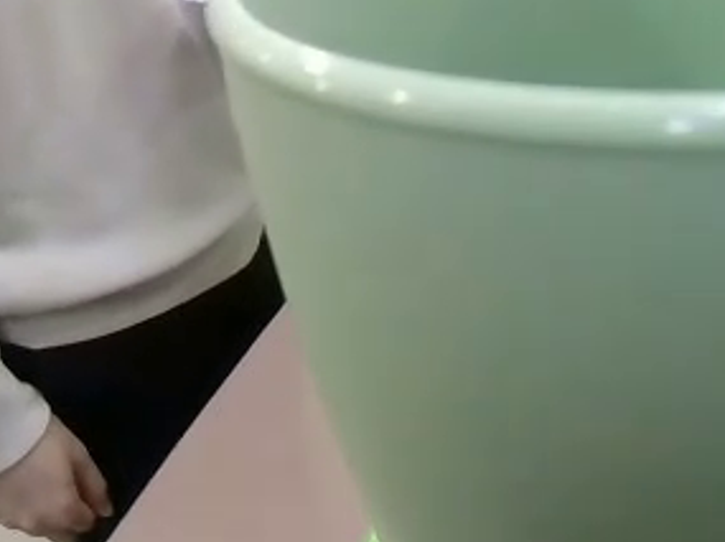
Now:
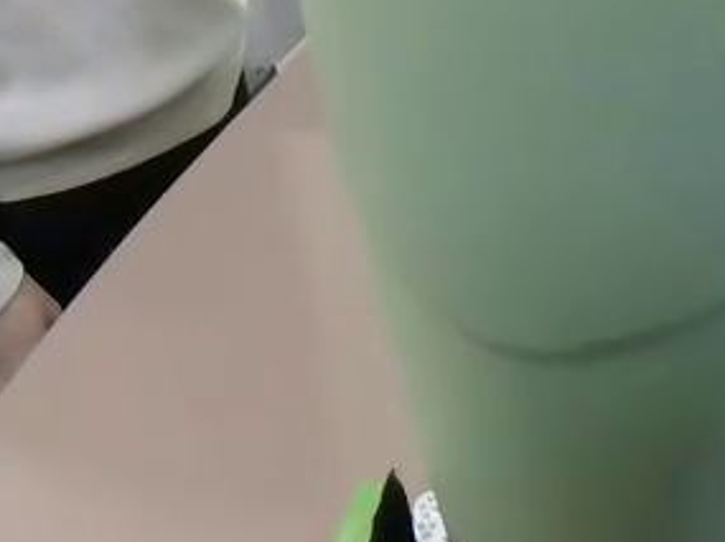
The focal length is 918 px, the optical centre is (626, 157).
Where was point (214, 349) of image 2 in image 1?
out of view
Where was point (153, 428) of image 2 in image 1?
out of view
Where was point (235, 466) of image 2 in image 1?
out of view
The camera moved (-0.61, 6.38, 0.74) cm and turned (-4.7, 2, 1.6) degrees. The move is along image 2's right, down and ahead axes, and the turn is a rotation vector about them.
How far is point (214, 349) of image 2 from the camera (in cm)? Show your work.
Same point in image 1: out of view, so can't triangulate
Estimated depth ≈ 24.4 cm
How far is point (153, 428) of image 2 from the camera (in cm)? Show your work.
Same point in image 1: out of view, so can't triangulate
Estimated depth ≈ 21.4 cm
